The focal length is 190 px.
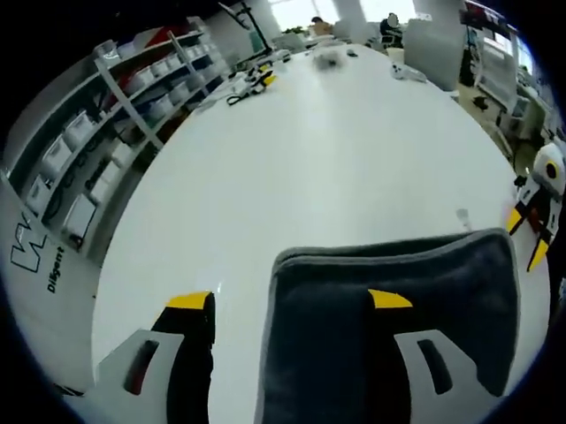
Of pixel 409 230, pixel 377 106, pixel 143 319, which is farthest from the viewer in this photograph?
pixel 377 106

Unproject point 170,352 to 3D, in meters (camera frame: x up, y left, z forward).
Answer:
(-0.056, 0.046, 0.048)

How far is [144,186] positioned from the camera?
0.58 meters

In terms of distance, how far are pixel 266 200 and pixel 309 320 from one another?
0.636 feet

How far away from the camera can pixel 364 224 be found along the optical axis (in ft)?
0.73

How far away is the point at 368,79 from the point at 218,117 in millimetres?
576

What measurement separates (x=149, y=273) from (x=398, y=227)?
0.46m

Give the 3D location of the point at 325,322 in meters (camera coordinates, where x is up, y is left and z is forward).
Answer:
(-0.115, -0.040, 0.166)

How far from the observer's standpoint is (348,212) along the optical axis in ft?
0.79

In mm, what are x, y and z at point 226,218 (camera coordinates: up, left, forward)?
(-12, 102, 312)

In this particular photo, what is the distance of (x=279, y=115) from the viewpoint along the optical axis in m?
0.47

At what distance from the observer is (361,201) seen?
0.799 ft

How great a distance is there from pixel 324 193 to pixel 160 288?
34.2cm

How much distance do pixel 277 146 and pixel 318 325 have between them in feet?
1.11

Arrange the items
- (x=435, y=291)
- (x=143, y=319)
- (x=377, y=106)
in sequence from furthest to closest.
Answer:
(x=377, y=106), (x=143, y=319), (x=435, y=291)

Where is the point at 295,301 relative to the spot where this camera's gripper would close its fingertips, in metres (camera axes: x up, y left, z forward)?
(-0.048, -0.013, 0.064)

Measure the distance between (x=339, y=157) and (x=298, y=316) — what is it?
0.828ft

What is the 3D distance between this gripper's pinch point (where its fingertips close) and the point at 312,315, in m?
0.08

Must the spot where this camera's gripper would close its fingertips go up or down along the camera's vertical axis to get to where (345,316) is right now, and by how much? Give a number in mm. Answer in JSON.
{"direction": "down", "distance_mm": 57}

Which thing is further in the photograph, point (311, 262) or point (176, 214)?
point (176, 214)

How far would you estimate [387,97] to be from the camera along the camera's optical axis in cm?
37.2

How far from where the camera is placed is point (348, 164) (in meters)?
0.29

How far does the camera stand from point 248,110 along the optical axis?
1.875ft

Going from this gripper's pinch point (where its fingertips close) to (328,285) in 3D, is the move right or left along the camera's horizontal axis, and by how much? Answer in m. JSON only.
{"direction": "right", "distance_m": 0.048}

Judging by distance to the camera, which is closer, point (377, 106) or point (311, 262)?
point (311, 262)

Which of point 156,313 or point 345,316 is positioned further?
point 156,313

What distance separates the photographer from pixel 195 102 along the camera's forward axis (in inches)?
112.45
